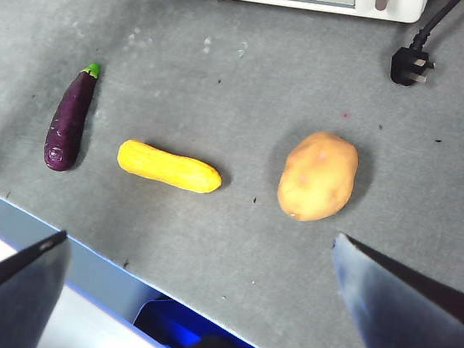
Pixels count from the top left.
### From the wrist camera's view, on which side of the gripper, right or left, could another object sit while sharing the tan-orange potato's side?
Right

### Would the tan-orange potato lead if the purple eggplant and the tan-orange potato got reeled in toward the camera together?
Yes

### Someone faces the lens and wants the purple eggplant. Starting from the tan-orange potato, which way should they reach, their left or right?
Right

### If a zoomed-in crop is centered on the purple eggplant and I want it on the yellow corn cob instead, which way do I slide the crop, right or left?
Right

### Measuring in pixels up from the bottom edge of the photo, is the tan-orange potato at a lesser height than the purple eggplant?
Yes

